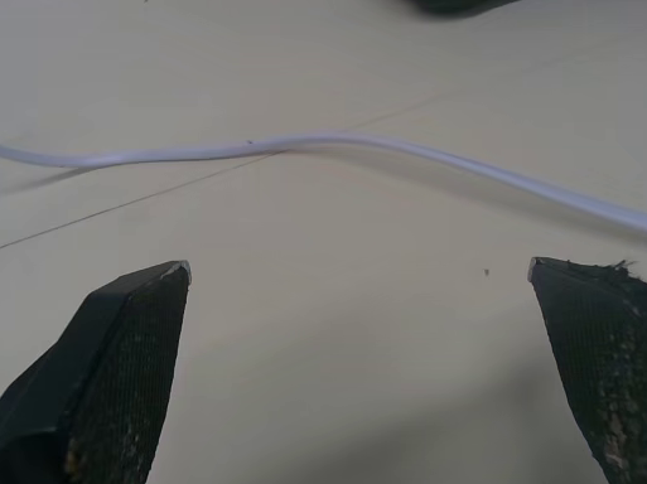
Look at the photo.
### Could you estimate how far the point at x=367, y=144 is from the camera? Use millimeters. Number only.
196

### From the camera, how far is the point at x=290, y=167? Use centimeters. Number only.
20.3

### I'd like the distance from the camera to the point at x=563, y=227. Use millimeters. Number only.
148

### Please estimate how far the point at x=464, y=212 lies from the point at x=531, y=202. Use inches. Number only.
0.8

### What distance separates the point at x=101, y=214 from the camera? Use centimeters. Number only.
20.9

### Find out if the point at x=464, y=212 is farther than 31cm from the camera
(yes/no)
No

